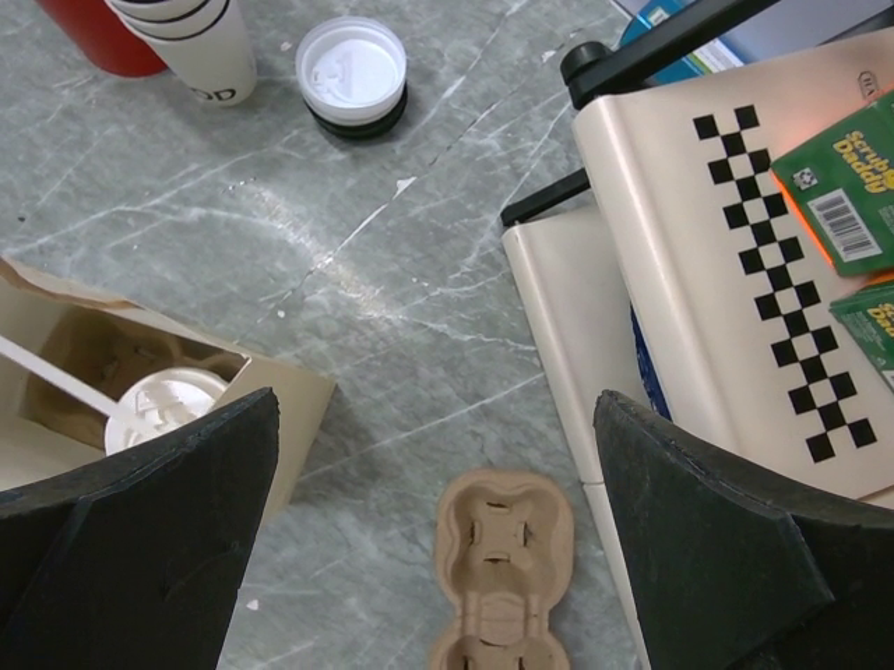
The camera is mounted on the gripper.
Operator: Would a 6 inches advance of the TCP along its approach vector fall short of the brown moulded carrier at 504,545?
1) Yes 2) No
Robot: 2) No
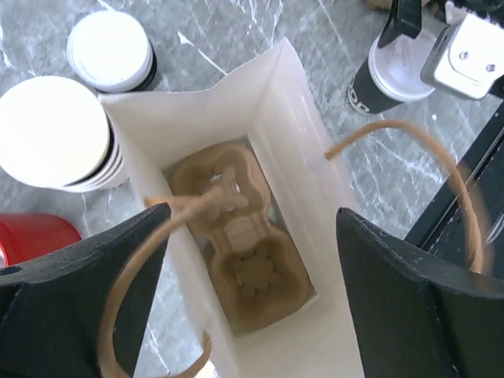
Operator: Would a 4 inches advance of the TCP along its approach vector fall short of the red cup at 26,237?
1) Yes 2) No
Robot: 2) No
